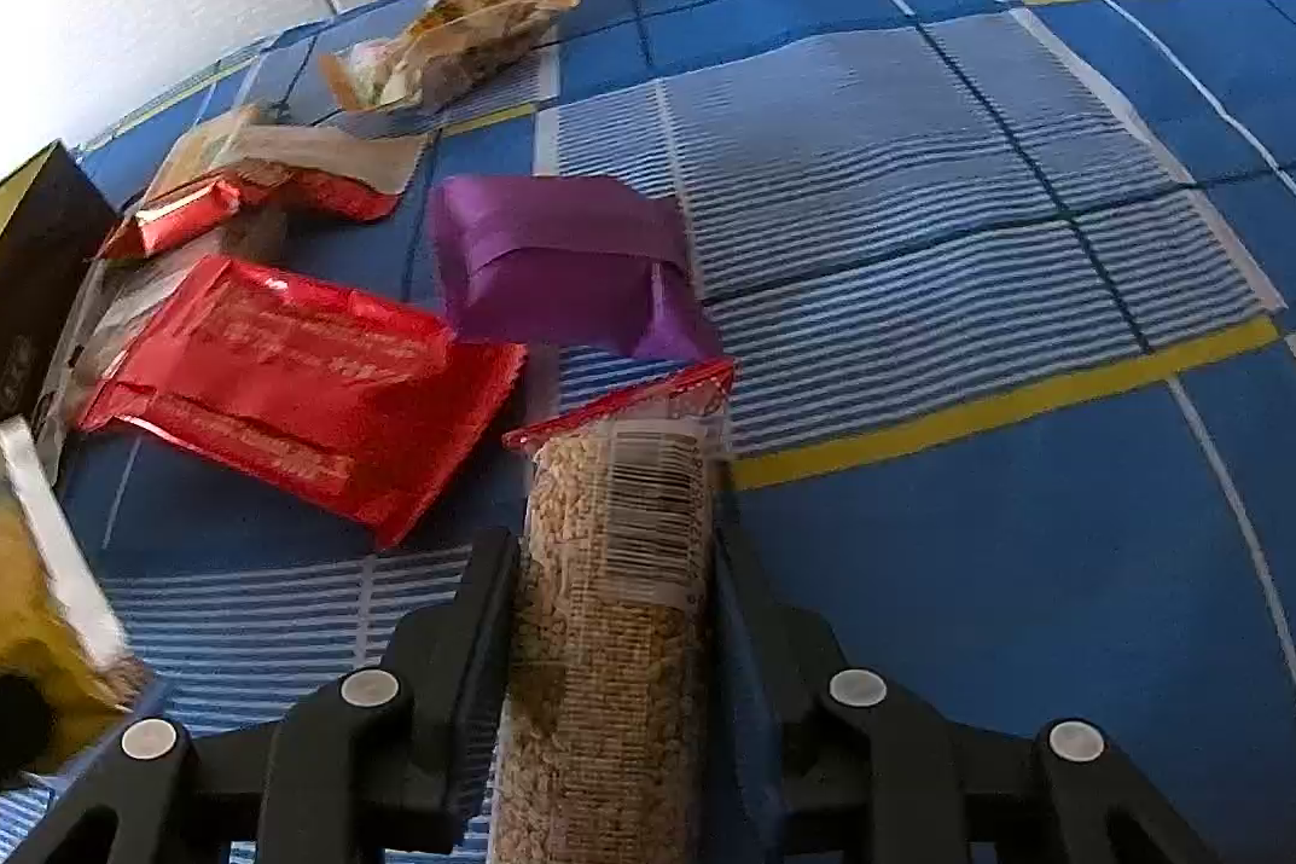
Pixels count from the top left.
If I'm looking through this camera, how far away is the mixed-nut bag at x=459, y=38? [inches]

10.4 inches

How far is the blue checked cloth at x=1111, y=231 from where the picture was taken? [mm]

149 millimeters

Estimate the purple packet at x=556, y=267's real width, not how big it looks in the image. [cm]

3.8 centimeters

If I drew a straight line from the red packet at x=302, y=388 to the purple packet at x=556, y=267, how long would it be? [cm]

6.5 centimeters

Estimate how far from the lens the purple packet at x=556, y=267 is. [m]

0.146 meters

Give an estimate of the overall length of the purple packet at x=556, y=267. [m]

0.055 meters

